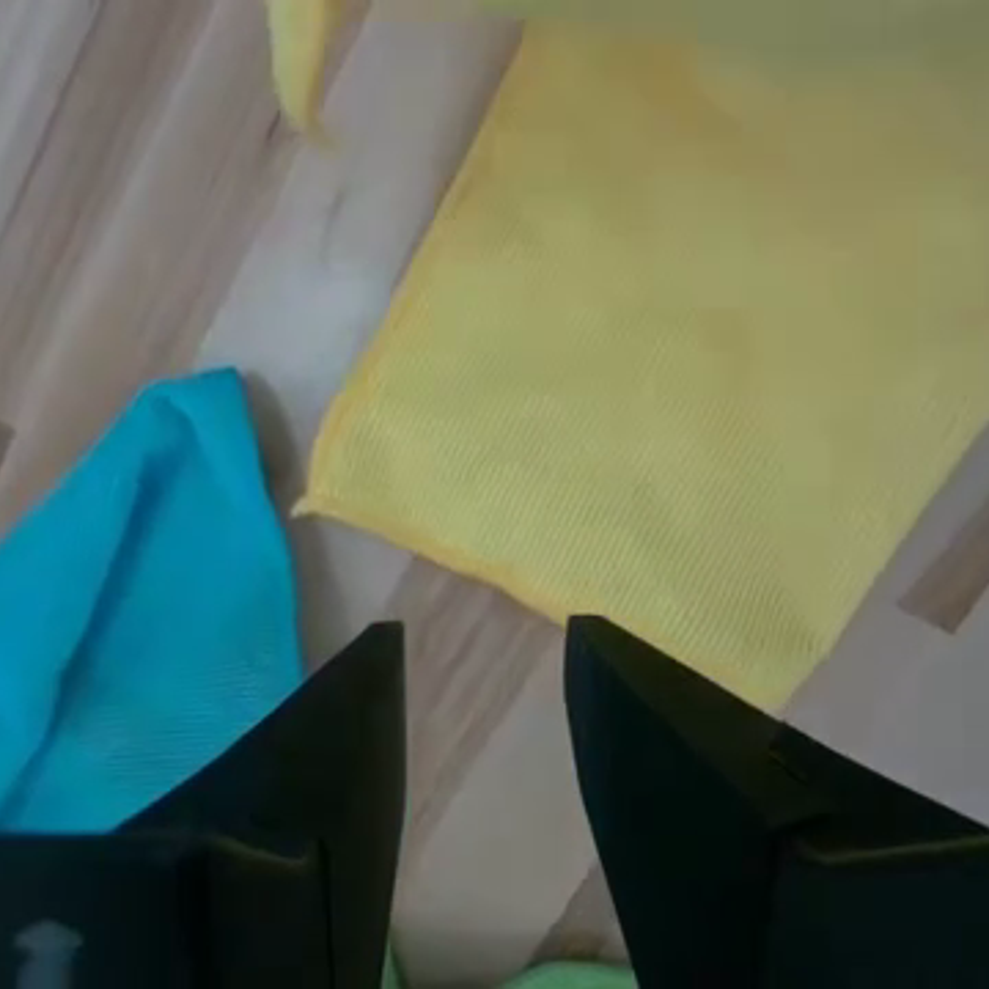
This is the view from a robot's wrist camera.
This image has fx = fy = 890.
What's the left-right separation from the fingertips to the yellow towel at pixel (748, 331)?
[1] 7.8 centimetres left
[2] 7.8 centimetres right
[2]
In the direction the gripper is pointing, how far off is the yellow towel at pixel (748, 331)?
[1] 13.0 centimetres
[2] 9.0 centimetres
[1]
